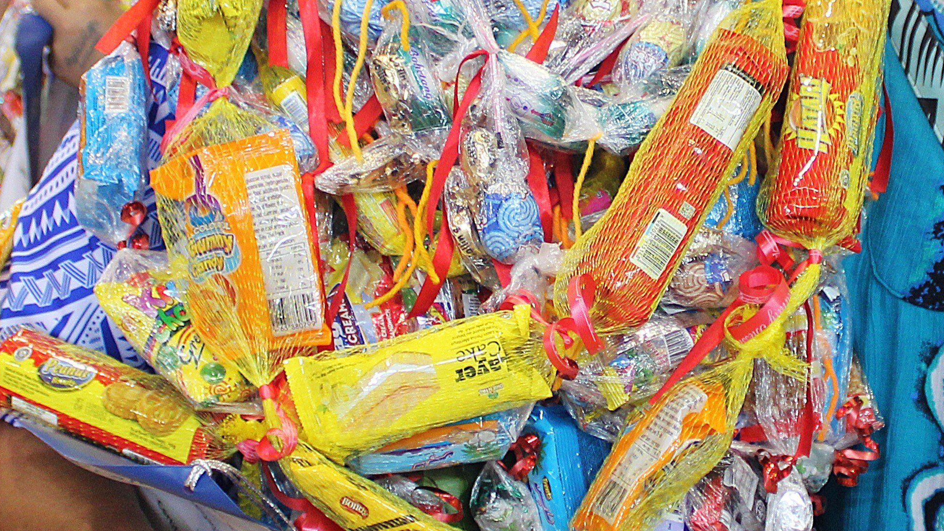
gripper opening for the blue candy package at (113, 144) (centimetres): 3
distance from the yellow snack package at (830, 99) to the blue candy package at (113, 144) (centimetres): 38
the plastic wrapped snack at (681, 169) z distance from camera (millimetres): 1260
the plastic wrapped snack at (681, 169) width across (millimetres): 48
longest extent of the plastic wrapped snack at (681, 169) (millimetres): 195
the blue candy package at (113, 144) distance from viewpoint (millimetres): 1238
